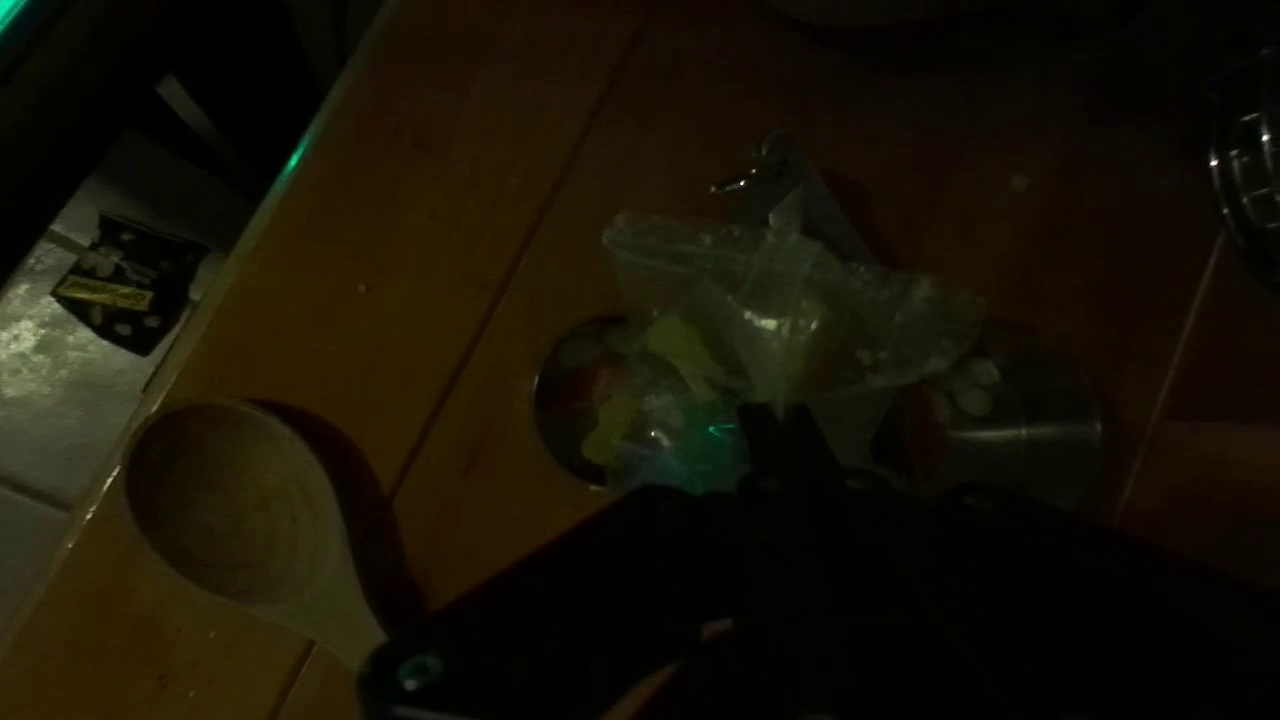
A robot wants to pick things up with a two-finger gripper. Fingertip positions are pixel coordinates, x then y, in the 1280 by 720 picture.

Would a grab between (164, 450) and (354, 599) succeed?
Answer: No

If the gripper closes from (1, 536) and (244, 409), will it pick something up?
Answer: No

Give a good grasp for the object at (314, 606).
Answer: [[144, 594], [370, 464]]

